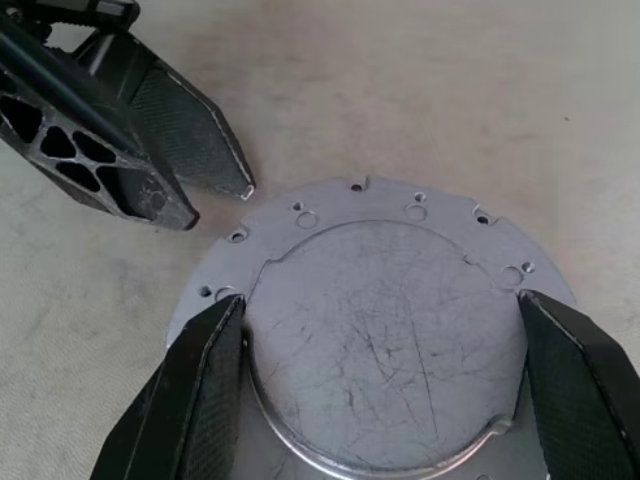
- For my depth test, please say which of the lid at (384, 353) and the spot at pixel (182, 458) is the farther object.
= lid at (384, 353)
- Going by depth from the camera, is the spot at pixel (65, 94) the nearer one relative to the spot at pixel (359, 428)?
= no
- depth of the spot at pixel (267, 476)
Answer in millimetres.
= 92
